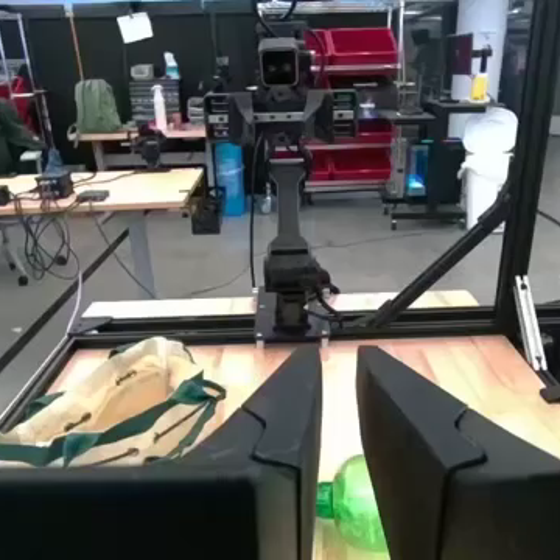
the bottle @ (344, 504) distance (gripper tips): 39.8 centimetres
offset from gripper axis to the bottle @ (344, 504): 3.4 centimetres right, 29.3 centimetres down
